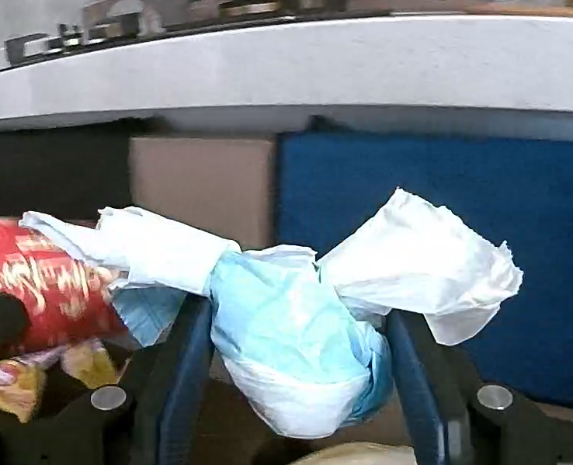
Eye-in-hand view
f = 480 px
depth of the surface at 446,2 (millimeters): 725
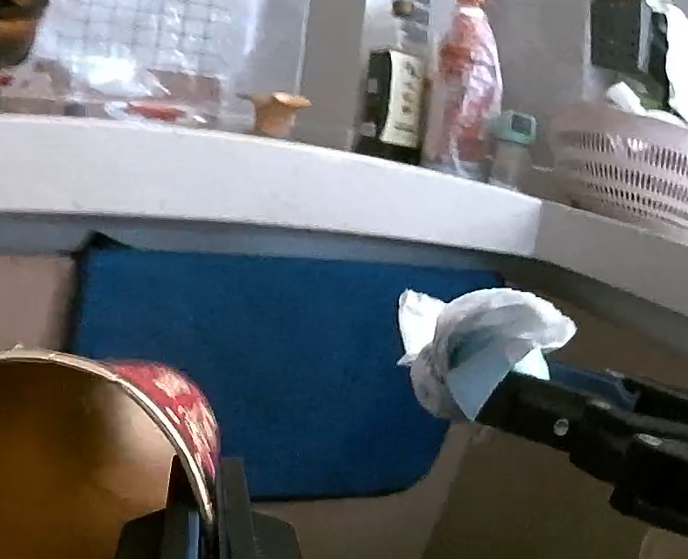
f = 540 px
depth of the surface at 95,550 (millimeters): 119
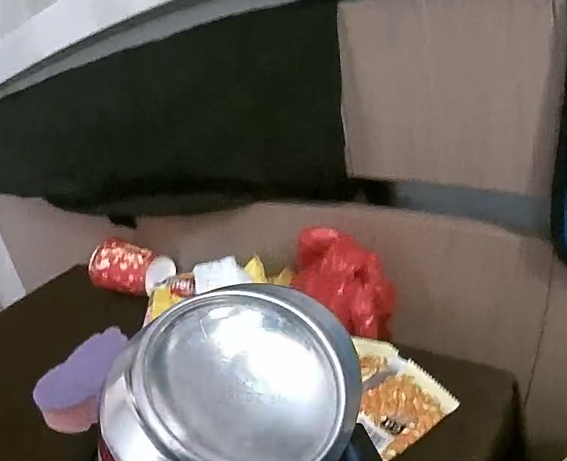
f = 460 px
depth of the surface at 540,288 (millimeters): 285
